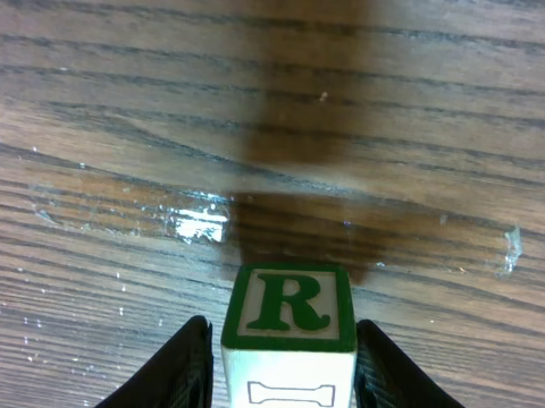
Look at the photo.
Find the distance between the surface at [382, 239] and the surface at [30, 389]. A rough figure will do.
146mm
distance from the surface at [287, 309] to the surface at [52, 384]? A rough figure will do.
113mm
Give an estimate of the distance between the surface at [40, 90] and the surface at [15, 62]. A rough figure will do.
7mm
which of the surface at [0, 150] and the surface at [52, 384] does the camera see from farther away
the surface at [52, 384]
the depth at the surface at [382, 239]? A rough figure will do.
97mm
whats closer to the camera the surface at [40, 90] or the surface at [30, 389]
the surface at [40, 90]
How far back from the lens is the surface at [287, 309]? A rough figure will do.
87mm
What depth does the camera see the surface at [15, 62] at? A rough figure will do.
83mm
